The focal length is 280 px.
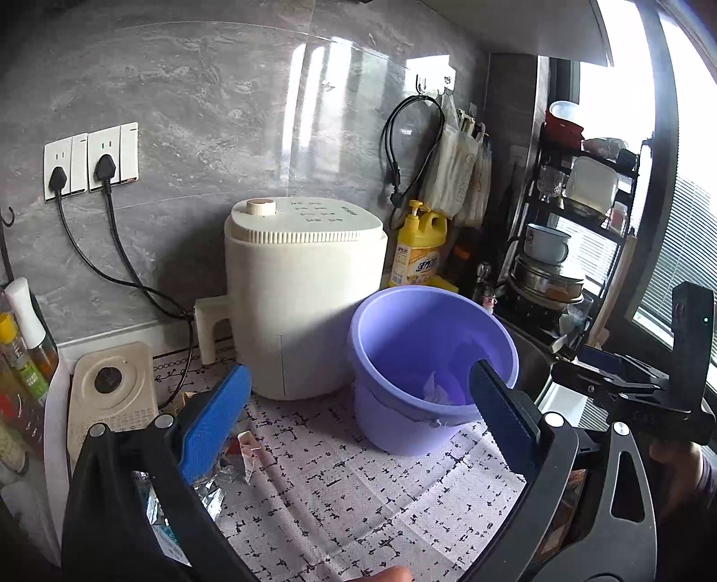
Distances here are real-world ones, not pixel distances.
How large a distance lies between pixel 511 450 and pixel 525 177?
2.574ft

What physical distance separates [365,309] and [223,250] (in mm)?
285

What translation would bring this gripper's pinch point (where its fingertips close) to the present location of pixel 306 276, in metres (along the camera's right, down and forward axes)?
(-0.053, -0.046, 0.154)

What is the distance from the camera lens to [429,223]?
0.633 metres

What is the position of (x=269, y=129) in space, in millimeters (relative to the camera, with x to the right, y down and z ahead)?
(-144, -260, 384)

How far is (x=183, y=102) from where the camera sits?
0.276 meters

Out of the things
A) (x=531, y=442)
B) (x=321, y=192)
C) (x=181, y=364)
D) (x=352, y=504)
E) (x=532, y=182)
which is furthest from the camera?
(x=532, y=182)

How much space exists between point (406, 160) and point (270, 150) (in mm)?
321

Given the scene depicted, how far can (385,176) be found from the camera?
579 mm

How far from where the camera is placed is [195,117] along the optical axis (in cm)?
30.1

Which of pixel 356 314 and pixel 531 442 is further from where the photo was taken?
pixel 356 314

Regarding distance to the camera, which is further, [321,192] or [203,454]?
[321,192]

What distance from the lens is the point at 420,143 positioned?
0.585 meters

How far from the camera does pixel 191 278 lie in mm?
417

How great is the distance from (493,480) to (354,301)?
0.321m

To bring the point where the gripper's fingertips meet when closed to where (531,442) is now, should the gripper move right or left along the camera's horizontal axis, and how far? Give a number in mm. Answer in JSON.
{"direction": "right", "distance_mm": 52}

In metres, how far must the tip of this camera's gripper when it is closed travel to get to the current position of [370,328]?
0.205

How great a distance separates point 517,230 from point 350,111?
56.1 centimetres

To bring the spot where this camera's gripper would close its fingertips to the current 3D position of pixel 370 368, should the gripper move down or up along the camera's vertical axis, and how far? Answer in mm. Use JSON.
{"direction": "down", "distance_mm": 39}

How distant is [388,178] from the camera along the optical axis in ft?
1.920

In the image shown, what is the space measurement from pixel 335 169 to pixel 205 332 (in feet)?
1.223

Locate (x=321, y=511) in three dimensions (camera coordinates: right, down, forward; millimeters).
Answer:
(-41, 257, 237)

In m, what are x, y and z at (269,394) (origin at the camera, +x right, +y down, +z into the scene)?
(-0.125, 0.153, 0.357)

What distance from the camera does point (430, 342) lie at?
1.290ft

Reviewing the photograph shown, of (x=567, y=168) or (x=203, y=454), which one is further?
(x=567, y=168)

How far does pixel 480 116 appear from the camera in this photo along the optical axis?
2.165 feet

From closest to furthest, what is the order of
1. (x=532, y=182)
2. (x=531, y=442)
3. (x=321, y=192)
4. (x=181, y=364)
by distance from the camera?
1. (x=531, y=442)
2. (x=181, y=364)
3. (x=321, y=192)
4. (x=532, y=182)
